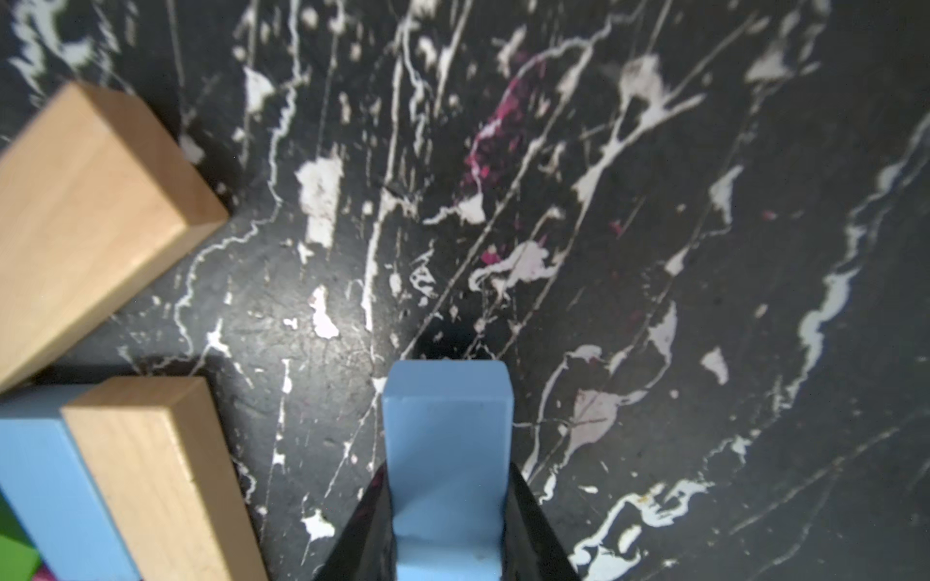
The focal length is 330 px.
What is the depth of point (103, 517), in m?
0.098
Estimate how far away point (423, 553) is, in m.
0.083
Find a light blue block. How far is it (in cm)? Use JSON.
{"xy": [447, 400], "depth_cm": 7.0}
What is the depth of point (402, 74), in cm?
7.0
